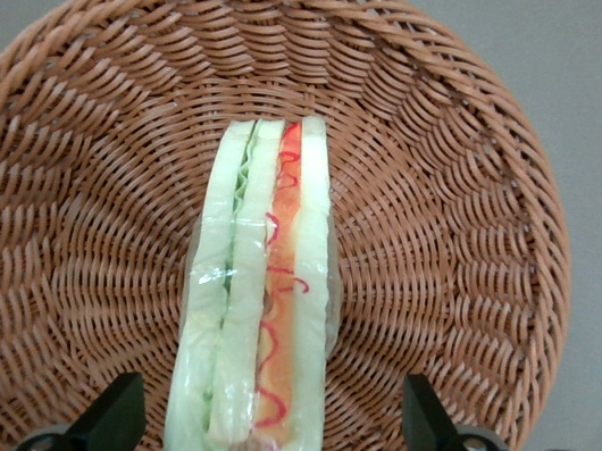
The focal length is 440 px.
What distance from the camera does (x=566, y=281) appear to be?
19.0cm

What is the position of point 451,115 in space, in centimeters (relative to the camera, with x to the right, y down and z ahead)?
(6.6, -4.8, 19.3)

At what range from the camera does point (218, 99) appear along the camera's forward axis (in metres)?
0.23

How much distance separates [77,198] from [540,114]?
25.3 centimetres

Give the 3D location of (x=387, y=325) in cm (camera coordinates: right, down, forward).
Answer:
(4.7, 5.5, 23.8)

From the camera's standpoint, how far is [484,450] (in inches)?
3.89

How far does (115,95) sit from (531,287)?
0.703 feet

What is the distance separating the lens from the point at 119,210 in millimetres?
234

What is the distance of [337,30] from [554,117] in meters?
0.14

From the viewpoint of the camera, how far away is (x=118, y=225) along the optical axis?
0.23m

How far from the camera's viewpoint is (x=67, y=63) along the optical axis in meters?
0.19

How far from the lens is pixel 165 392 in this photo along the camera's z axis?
248 mm

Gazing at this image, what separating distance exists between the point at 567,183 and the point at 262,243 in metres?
0.19

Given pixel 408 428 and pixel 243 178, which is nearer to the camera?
pixel 408 428

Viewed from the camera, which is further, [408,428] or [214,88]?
[214,88]

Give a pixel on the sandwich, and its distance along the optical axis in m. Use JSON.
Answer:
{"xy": [252, 349], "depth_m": 0.136}

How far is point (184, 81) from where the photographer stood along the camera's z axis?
22.4 cm

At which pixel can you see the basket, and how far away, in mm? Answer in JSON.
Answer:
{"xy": [443, 189], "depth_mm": 224}

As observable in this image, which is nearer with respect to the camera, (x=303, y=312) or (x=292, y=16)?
(x=303, y=312)
